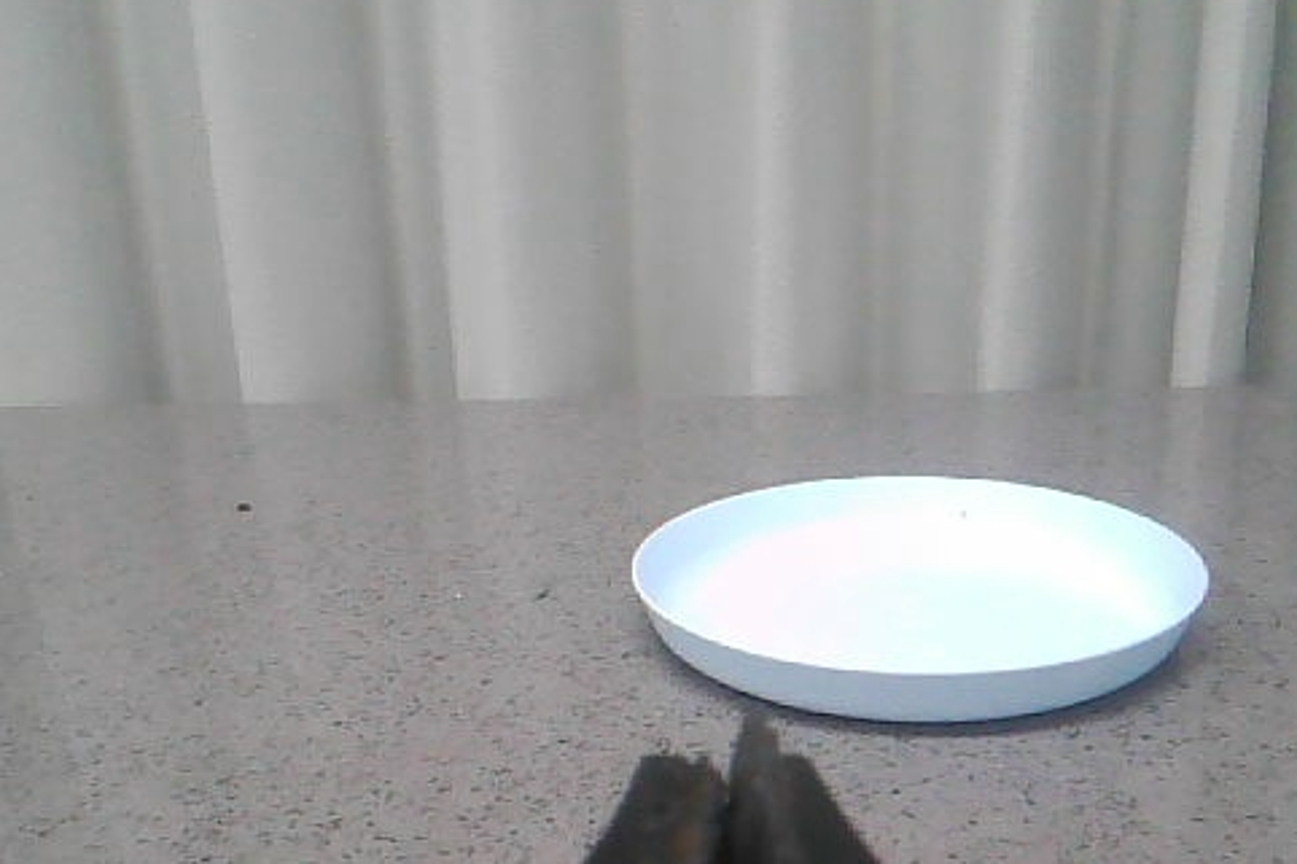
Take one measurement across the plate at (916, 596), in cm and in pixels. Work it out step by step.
Physical span ~ 17.5 cm
Opposite edges: (639, 600), (1206, 600)
Span in the image = 1206 - 639 = 567 px
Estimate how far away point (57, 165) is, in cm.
74.2
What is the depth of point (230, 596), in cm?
47.5
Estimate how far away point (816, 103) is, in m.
0.712
